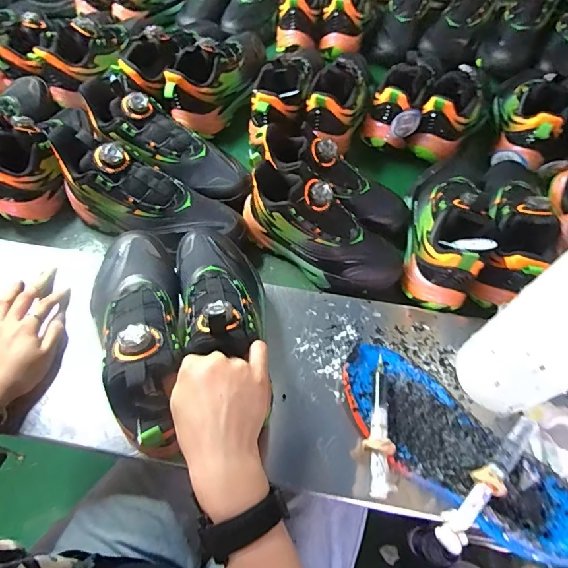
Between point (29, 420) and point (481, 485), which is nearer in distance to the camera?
point (481, 485)

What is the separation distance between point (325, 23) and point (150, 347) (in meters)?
0.717

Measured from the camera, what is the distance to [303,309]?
0.525m

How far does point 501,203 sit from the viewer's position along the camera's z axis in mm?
561

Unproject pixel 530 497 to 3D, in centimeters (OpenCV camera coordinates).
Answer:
(24.1, 20.9, 40.1)

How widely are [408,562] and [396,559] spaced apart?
2.9cm

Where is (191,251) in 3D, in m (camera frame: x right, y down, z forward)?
(-0.106, -0.037, 0.471)

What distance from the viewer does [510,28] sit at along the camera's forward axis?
78.9 cm

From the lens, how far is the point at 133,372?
341 millimetres

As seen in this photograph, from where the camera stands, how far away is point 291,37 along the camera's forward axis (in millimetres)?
799

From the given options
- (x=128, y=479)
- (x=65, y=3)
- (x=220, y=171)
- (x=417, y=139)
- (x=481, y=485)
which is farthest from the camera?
(x=65, y=3)

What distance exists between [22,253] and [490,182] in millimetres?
696

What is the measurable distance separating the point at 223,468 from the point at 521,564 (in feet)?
3.642

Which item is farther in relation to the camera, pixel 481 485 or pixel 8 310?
pixel 8 310

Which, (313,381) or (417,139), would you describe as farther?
(417,139)

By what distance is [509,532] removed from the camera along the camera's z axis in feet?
1.234

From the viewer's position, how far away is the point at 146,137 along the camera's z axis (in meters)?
0.583

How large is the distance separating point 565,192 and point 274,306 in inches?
19.49

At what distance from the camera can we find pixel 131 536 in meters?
0.472

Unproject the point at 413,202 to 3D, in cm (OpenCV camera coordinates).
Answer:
(19.3, -12.1, 61.2)

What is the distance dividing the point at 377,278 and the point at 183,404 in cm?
31.6

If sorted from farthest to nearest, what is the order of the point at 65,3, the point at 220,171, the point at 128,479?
the point at 65,3 → the point at 220,171 → the point at 128,479

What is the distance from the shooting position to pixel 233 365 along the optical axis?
1.107 ft
